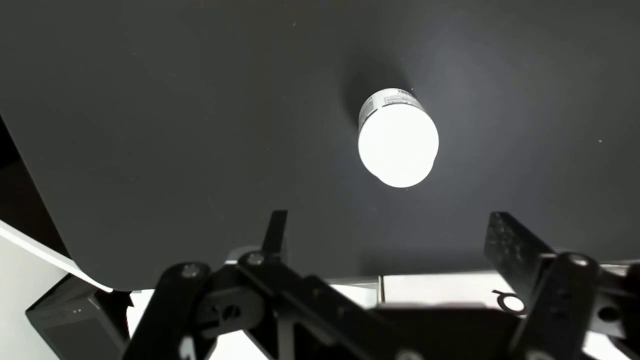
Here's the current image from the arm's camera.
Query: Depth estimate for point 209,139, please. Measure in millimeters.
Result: That's 349 mm.
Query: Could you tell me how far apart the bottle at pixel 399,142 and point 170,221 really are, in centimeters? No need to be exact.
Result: I get 27 cm.
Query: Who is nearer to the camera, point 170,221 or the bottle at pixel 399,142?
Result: The bottle at pixel 399,142 sits closer.
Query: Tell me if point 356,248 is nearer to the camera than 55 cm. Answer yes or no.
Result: yes
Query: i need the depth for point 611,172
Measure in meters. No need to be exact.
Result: I'd estimate 0.33 m.
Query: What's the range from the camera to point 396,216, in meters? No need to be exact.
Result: Somewhere near 0.37 m.
